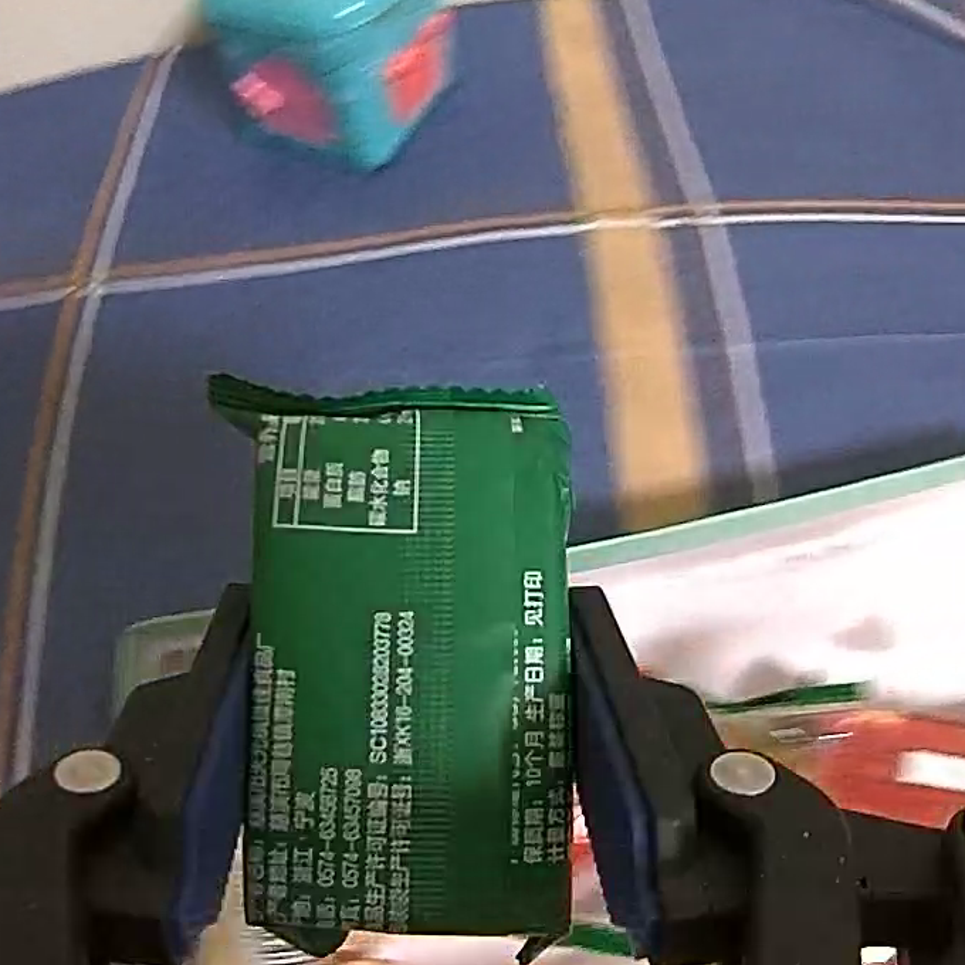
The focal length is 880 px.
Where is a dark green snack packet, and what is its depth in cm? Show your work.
Position in the image: (402, 656)
Opposite edges: (250, 664), (571, 664)
Size in pixels = 571 − 250 = 321 px
Actual size ≈ 3.9 cm
Depth = focal length × actual size / size in pixels = 880 × 3.9 / 321 = 10.7 cm
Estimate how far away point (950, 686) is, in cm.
21.1
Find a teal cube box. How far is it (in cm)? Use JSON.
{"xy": [329, 44], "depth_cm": 29.3}
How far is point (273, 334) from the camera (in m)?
0.31
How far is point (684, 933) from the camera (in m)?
0.06
